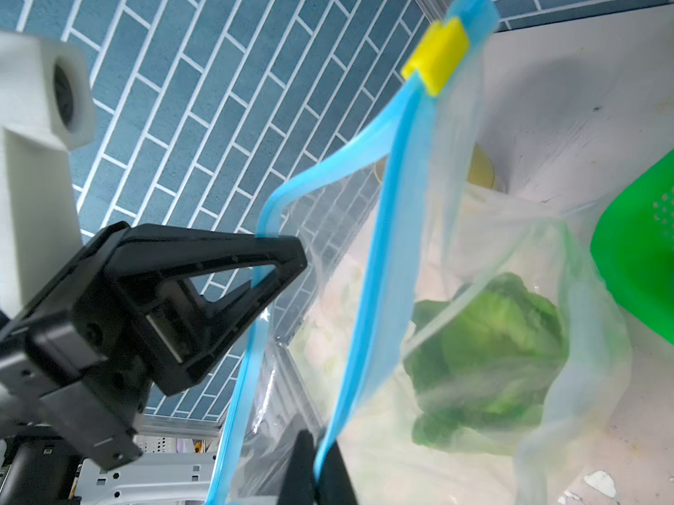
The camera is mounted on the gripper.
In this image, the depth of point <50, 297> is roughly 9.5 cm.
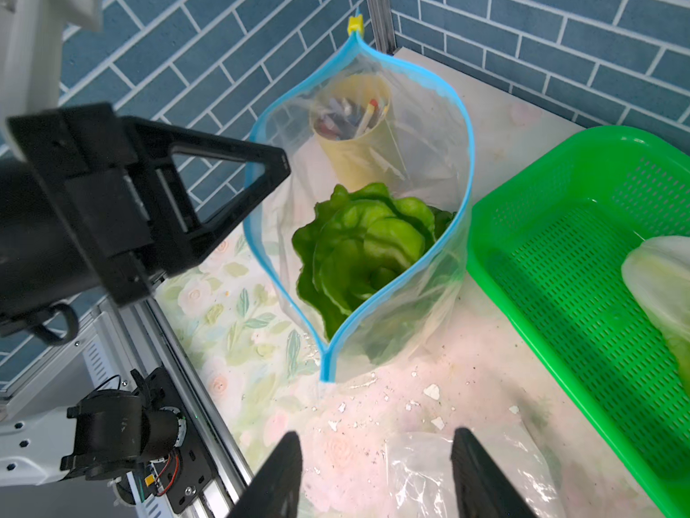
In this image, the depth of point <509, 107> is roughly 52.8 cm.
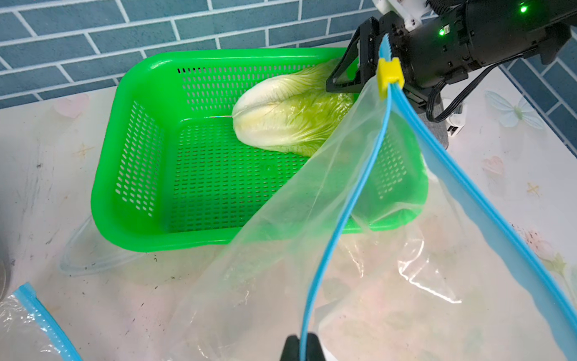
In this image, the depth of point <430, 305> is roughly 35.2 cm.
